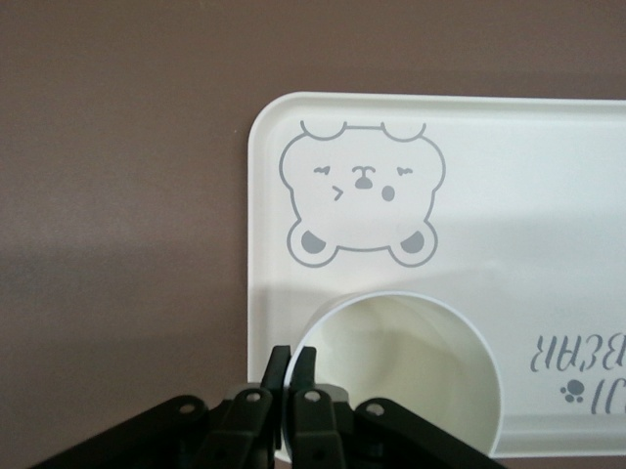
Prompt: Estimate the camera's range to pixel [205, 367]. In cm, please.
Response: Approximately 23.4 centimeters

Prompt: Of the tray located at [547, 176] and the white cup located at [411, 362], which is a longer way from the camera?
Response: The tray

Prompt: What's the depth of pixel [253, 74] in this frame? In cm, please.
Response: Approximately 23.5 centimeters

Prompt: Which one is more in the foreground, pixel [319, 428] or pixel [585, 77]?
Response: Pixel [319, 428]

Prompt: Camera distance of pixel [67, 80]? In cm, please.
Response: Approximately 22.9 centimeters

